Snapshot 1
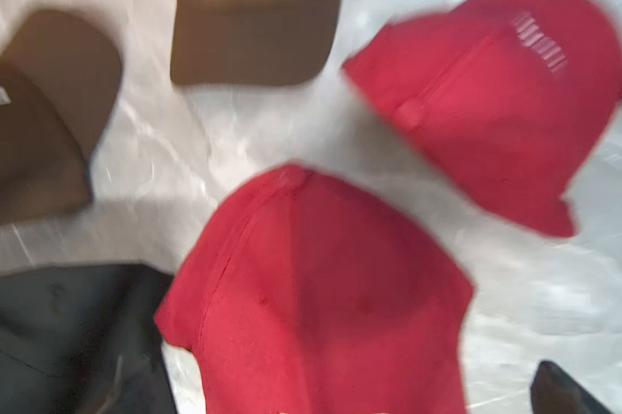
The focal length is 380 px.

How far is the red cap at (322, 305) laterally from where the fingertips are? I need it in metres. My estimate is 0.011 metres to the left.
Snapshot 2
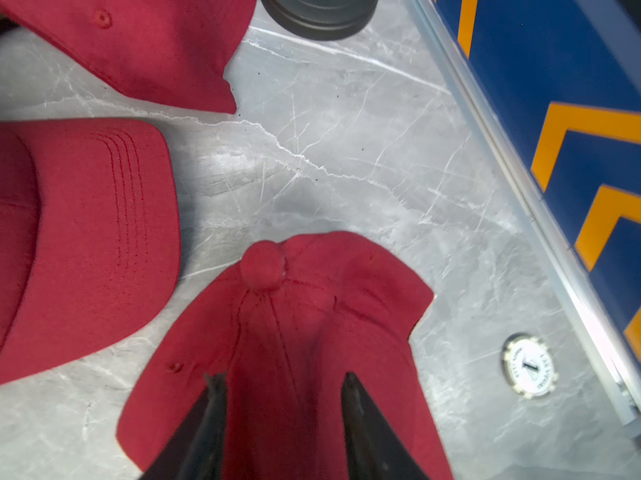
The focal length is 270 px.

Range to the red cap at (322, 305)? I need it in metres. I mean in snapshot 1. Roughly 0.194 metres.
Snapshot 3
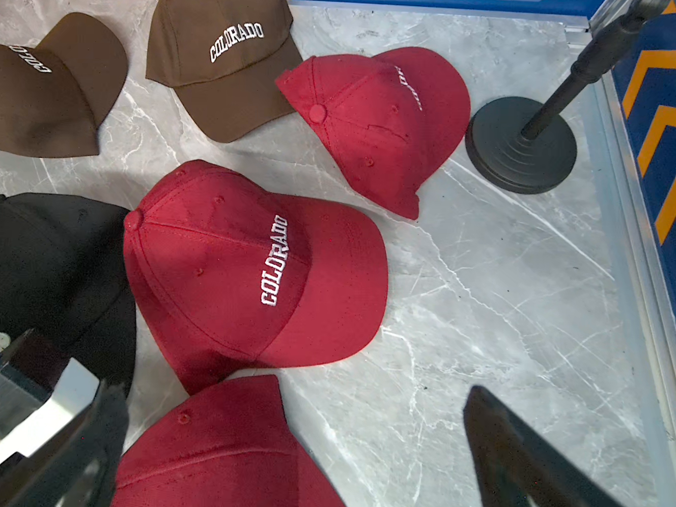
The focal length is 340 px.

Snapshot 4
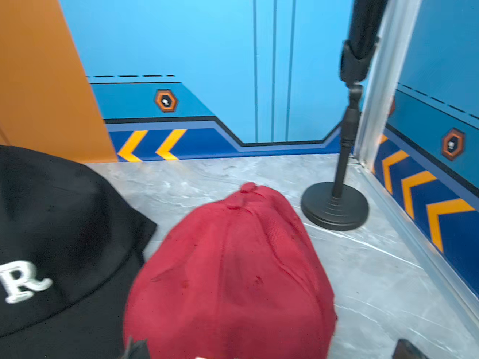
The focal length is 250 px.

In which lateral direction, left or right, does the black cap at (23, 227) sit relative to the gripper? Confirmed: left.
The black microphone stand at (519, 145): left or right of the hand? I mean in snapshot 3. Looks like right.
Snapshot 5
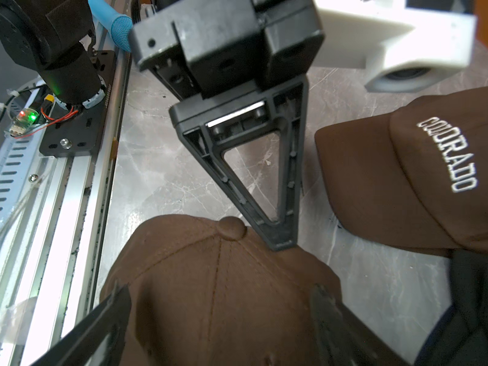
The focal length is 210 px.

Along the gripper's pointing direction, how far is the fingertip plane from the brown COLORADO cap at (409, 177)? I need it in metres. The brown COLORADO cap at (409, 177): 0.131 metres.
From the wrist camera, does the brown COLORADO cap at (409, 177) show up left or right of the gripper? Right, I think.
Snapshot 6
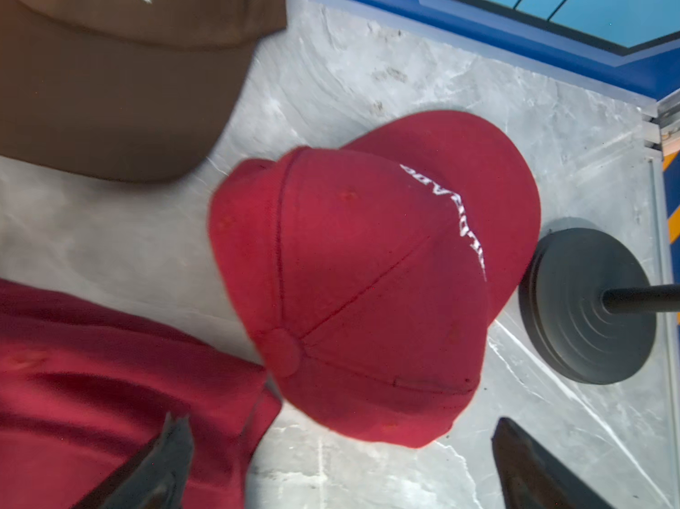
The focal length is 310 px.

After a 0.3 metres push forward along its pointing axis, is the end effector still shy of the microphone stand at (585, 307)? no
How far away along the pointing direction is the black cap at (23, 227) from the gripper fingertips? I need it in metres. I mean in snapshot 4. It's 0.112 metres.
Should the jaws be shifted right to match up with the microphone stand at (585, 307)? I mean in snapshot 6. yes
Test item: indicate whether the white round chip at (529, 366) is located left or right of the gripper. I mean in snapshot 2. Right for the white round chip at (529, 366).
